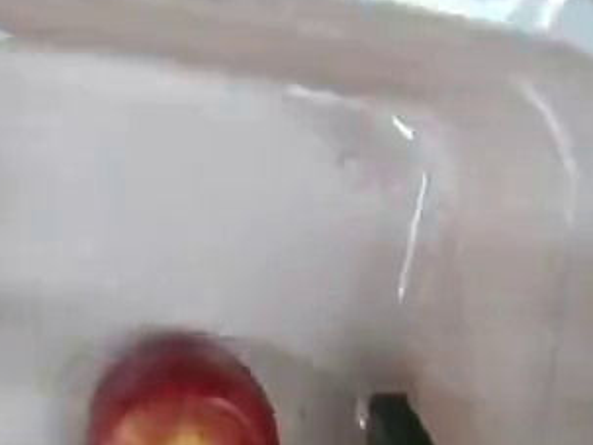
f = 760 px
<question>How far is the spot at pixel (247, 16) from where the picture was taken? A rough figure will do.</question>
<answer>23 cm, roughly.</answer>
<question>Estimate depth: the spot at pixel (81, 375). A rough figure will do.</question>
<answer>I'd say 32 cm.</answer>
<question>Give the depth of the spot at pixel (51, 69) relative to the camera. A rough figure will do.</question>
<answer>It's roughly 30 cm from the lens.</answer>
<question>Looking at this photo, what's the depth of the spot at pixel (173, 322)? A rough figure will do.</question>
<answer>About 32 cm from the camera.</answer>
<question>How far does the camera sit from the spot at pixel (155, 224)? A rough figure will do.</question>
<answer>The depth is 32 cm.</answer>
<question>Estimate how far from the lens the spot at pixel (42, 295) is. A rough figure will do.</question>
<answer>Around 31 cm.</answer>
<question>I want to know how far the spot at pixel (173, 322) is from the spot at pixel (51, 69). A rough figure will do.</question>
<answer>It comes to 12 cm.</answer>
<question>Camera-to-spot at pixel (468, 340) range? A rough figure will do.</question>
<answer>About 33 cm from the camera.</answer>
